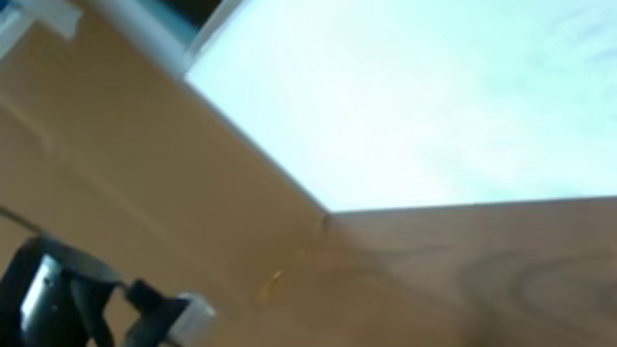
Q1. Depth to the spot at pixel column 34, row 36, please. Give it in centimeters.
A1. About 108 cm

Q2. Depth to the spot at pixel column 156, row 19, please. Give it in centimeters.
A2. About 114 cm

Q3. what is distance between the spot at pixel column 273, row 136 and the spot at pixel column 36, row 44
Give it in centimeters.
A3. About 41 cm

